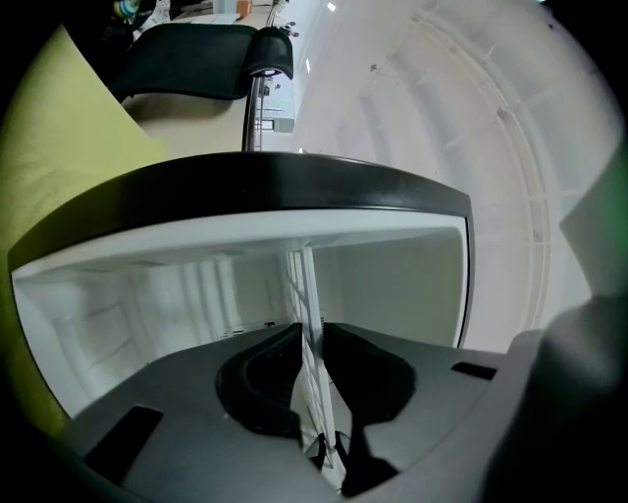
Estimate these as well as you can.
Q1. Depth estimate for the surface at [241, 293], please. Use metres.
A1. 0.215 metres

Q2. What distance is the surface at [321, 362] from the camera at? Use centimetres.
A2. 9.6 centimetres

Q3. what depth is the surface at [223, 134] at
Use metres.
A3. 0.308 metres

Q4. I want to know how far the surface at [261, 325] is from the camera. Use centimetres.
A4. 22.3 centimetres

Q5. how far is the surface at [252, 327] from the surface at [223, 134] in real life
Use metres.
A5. 0.484 metres

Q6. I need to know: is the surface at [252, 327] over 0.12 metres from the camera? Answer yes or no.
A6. yes

